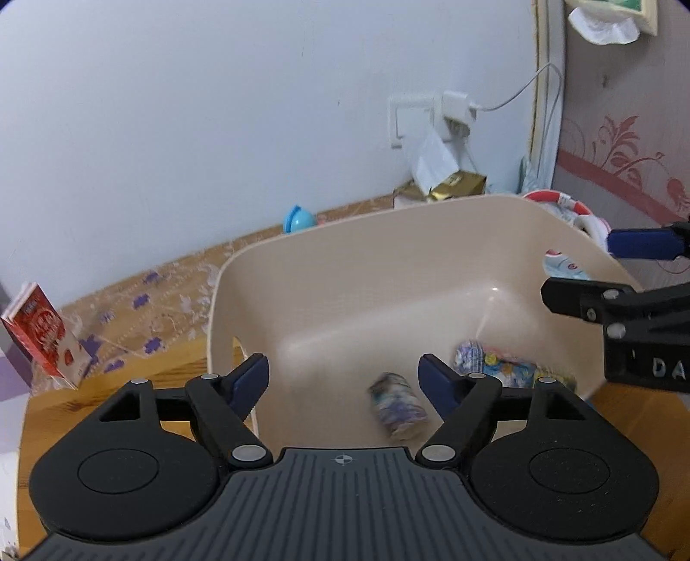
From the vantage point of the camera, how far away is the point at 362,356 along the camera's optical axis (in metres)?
0.304

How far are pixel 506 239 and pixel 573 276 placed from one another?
0.088 metres

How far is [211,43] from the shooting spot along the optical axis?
32.4 cm

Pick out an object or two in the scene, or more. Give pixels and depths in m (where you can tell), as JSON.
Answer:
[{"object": "blue ball", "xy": [298, 218], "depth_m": 0.405}, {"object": "beige plastic basket", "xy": [327, 241], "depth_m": 0.271}, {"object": "colourful cartoon pack", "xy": [500, 367]}, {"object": "small dark box", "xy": [397, 406], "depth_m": 0.240}]

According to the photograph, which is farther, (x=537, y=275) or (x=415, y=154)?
(x=415, y=154)

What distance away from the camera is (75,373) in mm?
287

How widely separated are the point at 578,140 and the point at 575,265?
525 millimetres

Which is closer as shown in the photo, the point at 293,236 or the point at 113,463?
the point at 113,463

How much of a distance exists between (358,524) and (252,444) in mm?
32

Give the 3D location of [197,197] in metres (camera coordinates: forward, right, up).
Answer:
(0.452, -0.228, 0.133)

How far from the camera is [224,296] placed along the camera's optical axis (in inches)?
8.72

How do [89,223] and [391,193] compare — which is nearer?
[89,223]

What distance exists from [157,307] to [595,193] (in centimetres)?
87.1

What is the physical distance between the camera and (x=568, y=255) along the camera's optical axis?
24.8 cm

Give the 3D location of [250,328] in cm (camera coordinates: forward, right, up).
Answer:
(26.3, -7.9, -3.8)

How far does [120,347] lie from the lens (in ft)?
1.107

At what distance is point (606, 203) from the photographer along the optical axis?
0.519 m

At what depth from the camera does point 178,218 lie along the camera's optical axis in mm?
458
